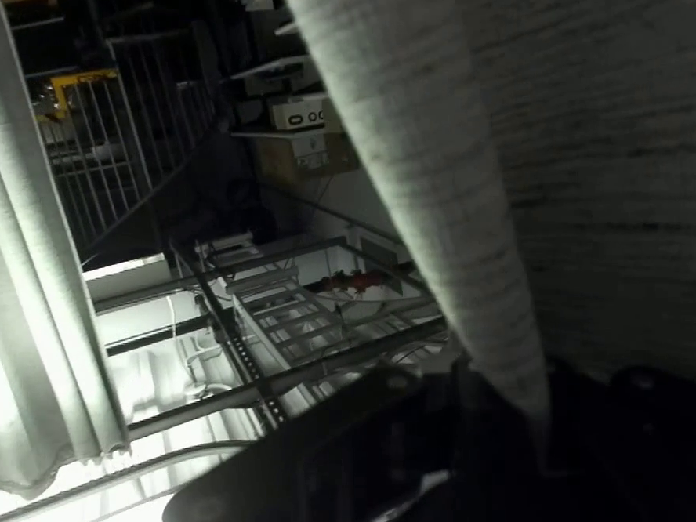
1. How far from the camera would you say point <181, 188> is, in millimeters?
approximately 4634 millimeters
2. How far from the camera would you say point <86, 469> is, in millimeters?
approximately 1363 millimeters
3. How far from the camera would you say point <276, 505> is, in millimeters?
approximately 88 millimeters
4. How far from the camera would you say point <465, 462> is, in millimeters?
approximately 89 millimeters
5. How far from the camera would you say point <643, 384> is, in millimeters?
approximately 115 millimeters
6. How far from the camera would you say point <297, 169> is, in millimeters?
approximately 3224 millimeters
